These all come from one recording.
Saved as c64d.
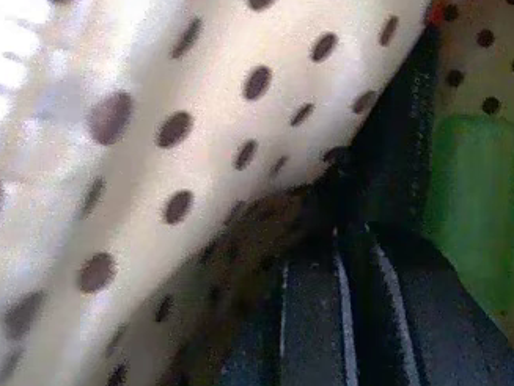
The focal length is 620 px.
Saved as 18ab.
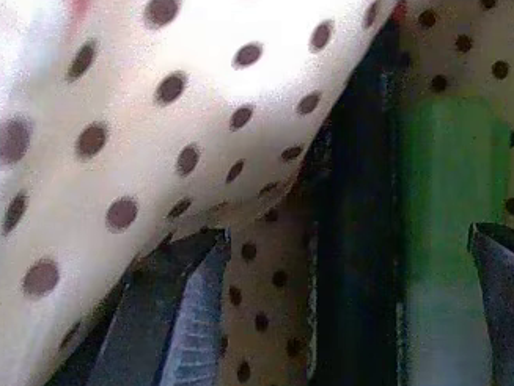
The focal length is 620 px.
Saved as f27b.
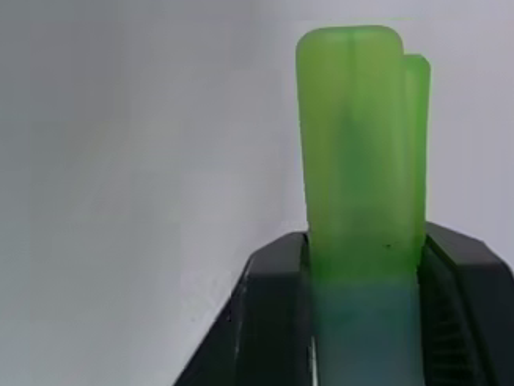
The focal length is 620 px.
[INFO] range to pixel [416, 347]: 3.4 inches.
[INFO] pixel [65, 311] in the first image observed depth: 2.5 inches.
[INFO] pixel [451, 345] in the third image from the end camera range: 2.6 inches.
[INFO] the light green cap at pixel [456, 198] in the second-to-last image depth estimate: 4.5 inches.
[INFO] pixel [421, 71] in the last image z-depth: 3.4 inches.
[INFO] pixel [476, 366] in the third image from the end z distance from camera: 2.5 inches.
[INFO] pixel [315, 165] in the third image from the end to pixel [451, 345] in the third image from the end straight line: 1.2 inches.
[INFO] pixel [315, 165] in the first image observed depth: 3.4 inches.
